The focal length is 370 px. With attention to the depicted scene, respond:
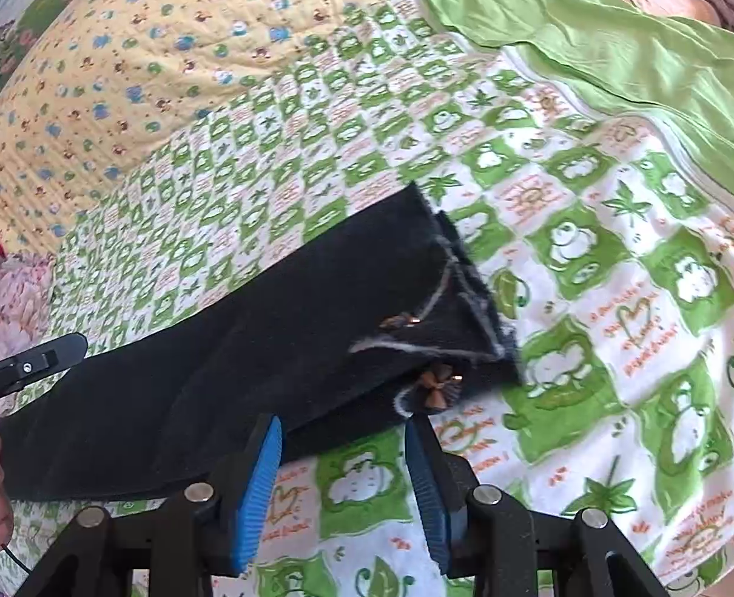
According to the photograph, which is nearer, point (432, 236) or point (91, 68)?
point (432, 236)

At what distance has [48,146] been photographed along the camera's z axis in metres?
0.50

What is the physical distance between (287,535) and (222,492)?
3.18 inches

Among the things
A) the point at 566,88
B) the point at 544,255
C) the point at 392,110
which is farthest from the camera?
the point at 392,110

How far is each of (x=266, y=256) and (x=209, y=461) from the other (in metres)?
0.16

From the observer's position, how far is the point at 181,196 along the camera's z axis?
20.34 inches

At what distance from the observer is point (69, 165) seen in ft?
1.79

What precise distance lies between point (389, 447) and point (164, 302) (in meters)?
0.32

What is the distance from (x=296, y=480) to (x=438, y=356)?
0.08 meters

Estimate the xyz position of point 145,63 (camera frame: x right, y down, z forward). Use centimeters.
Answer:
(-37.3, -42.3, 47.0)

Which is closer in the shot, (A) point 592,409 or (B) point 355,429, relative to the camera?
(A) point 592,409

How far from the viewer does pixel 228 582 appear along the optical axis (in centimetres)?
12.7

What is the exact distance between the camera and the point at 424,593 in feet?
0.33

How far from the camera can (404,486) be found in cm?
12.3

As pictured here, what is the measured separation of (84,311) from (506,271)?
596 mm

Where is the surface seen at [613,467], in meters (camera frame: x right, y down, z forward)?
(0.083, 0.053, 0.094)

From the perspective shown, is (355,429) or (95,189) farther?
(95,189)

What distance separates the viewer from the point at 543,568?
61 millimetres

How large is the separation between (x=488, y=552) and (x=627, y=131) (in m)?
0.23

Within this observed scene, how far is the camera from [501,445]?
0.12 m

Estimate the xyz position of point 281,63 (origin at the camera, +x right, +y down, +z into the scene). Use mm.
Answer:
(-140, -411, 543)

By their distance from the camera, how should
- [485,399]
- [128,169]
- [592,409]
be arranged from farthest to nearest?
[128,169]
[485,399]
[592,409]

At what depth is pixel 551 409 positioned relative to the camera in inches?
4.53
